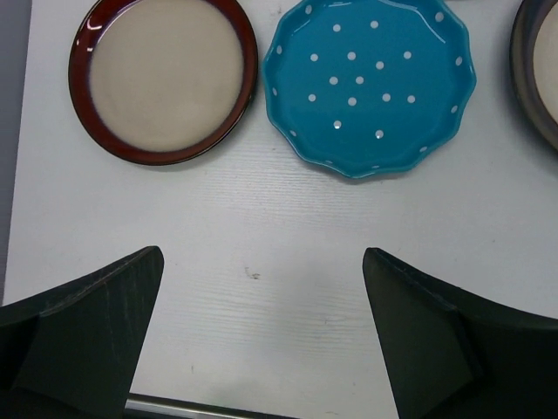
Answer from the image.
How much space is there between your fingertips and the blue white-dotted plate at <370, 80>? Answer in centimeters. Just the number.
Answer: 25.4
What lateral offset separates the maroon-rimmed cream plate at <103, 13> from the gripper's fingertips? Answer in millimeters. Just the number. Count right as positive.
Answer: -178
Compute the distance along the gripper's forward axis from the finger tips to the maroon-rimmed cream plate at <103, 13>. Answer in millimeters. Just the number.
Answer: 307
